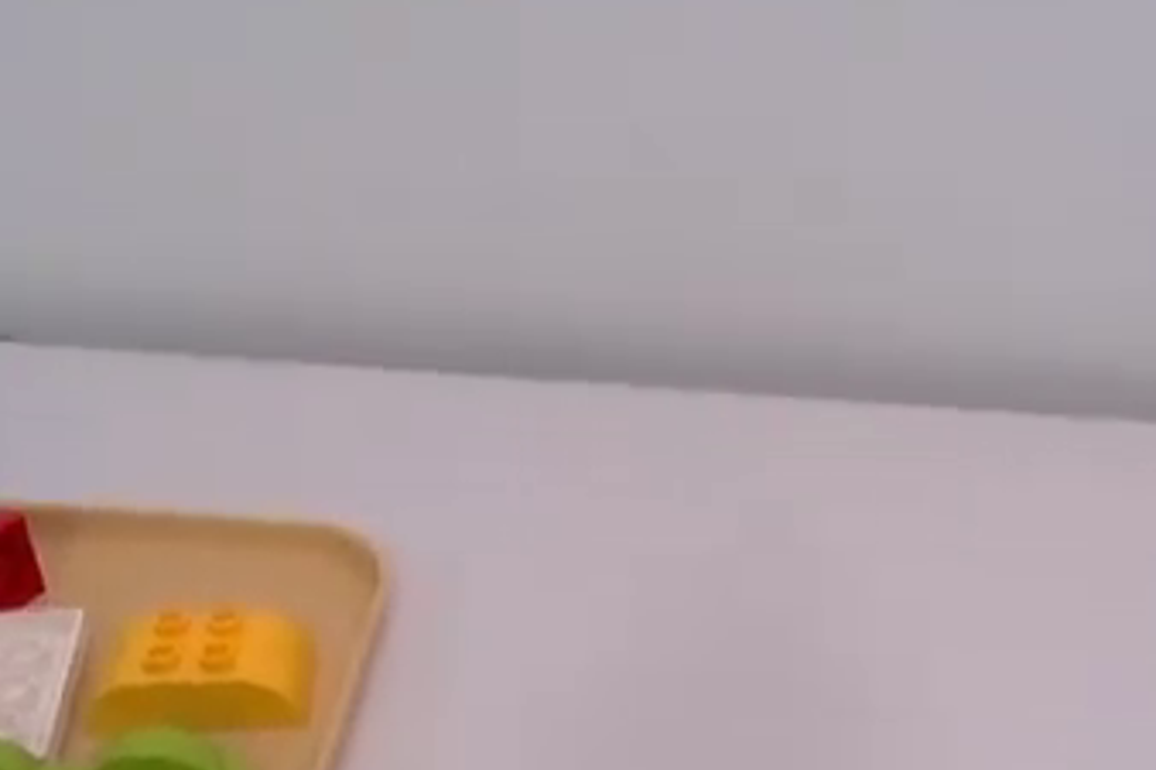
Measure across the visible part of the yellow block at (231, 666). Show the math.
Real size ≈ 5.8 cm
Endpoints: (106, 670), (311, 665)
Apparent size = √((311 − 106)² + (670 − 665)²) = 205 px
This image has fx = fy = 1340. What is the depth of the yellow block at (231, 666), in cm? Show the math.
Depth = focal length × real size ÷ apparent size = 1340 × 5.8 ÷ 205 = 37.9 cm
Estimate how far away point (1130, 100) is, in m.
0.519
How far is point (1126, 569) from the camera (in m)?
0.490
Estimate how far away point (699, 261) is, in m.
0.561
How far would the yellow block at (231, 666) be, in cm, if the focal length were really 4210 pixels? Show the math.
Depth = focal length × real size ÷ apparent size = 4210 × 5.8 ÷ 205 = 119.1 cm
